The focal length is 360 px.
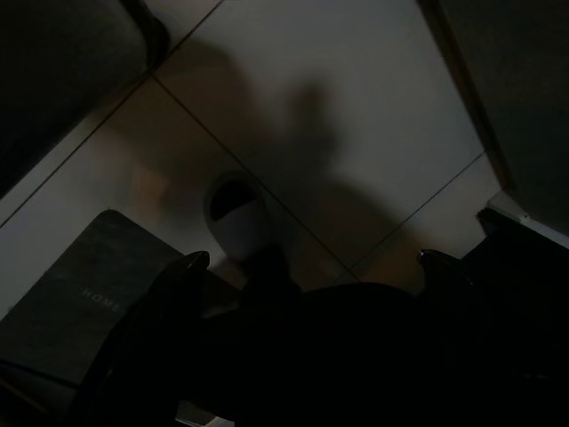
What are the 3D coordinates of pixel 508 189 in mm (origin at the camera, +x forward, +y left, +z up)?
(721, -449, 22)

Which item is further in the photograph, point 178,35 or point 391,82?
point 391,82

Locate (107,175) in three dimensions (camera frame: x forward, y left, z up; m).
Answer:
(0.535, 0.267, 0.038)

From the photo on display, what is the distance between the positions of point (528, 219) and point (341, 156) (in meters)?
0.40

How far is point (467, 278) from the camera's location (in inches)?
3.55

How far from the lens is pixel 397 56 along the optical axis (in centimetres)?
56.2

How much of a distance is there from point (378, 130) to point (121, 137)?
406mm

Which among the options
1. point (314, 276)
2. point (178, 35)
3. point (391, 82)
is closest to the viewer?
point (178, 35)

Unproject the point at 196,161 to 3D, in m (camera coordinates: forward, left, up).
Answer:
(0.560, 0.139, 0.063)

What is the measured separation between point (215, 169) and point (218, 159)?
0.054 feet

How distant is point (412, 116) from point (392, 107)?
0.141 ft

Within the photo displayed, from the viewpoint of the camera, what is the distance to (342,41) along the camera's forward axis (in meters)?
0.54

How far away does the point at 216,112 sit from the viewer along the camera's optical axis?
1.734 ft

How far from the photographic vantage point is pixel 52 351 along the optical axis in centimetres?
64.3

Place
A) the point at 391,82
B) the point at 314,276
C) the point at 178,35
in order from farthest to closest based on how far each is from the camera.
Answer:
the point at 314,276 > the point at 391,82 > the point at 178,35

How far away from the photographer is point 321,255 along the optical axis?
0.68m

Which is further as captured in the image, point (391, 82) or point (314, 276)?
point (314, 276)

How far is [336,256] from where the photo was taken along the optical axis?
0.69m

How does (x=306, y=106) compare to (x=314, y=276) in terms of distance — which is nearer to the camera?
(x=306, y=106)

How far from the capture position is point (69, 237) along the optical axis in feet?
1.85

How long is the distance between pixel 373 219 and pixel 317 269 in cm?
14.4

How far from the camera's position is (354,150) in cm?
61.0

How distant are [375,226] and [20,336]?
0.67 metres
